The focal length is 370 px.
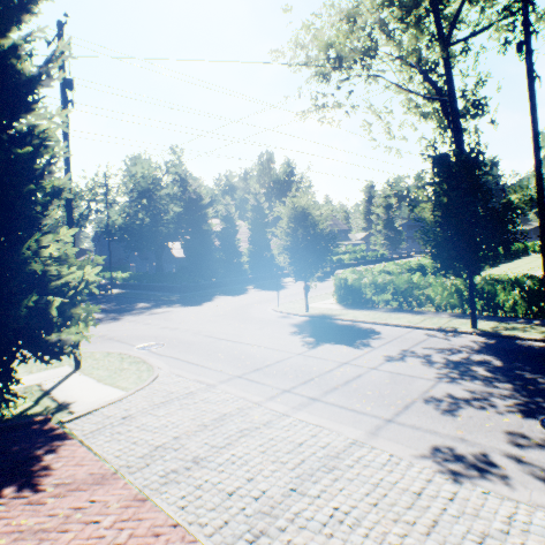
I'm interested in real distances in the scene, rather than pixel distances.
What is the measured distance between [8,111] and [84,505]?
8.99 m

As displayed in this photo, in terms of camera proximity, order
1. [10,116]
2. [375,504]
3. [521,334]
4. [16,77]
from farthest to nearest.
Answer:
[521,334]
[10,116]
[16,77]
[375,504]

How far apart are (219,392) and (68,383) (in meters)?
4.74

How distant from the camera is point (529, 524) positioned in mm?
4979

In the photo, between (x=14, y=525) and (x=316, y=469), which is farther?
(x=316, y=469)

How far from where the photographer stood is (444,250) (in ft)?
47.5

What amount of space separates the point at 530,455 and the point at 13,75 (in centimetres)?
1265

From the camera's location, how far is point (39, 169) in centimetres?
927

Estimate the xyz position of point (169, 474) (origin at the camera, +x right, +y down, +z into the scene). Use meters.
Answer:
(-1.72, 3.32, 6.41)

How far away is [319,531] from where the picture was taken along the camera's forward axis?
5.01 metres

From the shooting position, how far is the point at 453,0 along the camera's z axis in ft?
58.7

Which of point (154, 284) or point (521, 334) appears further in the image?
point (154, 284)

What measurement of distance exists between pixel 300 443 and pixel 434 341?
8.28 meters

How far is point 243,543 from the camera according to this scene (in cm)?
492

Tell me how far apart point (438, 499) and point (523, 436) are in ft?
8.85

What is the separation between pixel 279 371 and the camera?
36.6ft

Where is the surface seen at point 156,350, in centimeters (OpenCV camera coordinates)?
(-450, 295, 1436)

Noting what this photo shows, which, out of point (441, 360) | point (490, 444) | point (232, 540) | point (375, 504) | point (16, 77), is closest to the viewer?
point (232, 540)

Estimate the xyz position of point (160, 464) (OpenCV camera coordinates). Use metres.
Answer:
(-1.96, 3.31, 6.69)

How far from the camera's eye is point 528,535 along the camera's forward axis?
4816mm

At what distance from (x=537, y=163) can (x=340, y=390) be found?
10.3m

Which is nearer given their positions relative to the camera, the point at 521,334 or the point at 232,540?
the point at 232,540

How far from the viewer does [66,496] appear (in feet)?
19.0
